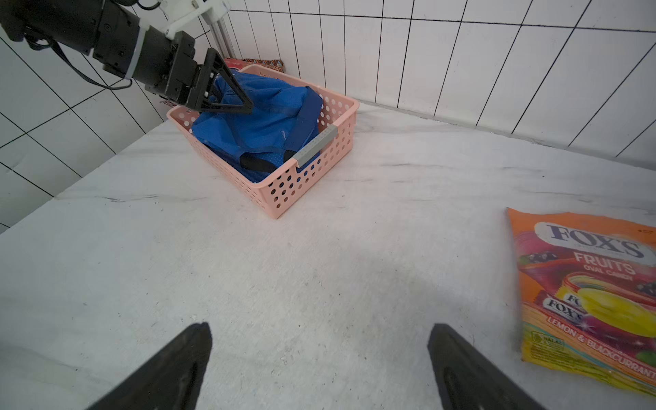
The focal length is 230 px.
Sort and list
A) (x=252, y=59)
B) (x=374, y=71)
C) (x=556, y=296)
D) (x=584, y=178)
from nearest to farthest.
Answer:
(x=556, y=296) → (x=584, y=178) → (x=374, y=71) → (x=252, y=59)

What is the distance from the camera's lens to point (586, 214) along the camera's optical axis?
27.2cm

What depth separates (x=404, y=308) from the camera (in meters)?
0.256

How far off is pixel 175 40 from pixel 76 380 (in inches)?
14.68

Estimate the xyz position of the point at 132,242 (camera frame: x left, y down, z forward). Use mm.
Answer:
(296, 55, 364)

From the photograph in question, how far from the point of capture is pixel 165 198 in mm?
413

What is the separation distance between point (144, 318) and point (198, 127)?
0.818 feet

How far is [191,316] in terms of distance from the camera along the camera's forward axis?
0.931 feet

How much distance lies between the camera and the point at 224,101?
1.017 ft

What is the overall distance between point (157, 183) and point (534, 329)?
1.896 feet

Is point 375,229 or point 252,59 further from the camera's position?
point 252,59

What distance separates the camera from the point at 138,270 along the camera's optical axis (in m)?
0.333

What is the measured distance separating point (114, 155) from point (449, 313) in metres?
0.691

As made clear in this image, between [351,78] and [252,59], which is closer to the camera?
[351,78]

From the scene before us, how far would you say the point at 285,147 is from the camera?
0.351 meters

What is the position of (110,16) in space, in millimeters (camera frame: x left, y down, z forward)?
(197, -167, 217)

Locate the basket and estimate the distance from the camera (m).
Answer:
(276,196), 0.312 m

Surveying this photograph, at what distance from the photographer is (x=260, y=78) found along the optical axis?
41.0 cm
